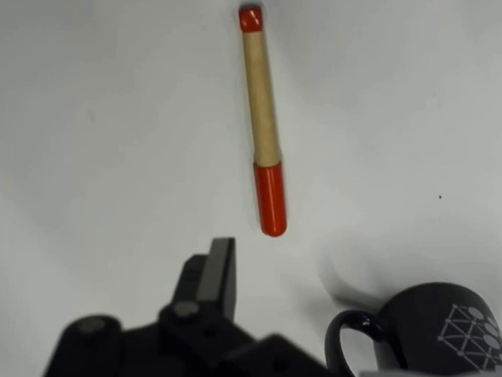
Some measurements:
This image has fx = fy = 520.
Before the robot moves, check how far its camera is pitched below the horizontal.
62 degrees.

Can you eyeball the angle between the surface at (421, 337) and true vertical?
0 degrees.

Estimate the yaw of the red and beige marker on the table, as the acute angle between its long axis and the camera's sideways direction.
84 degrees.

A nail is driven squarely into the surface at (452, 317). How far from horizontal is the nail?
2 degrees.

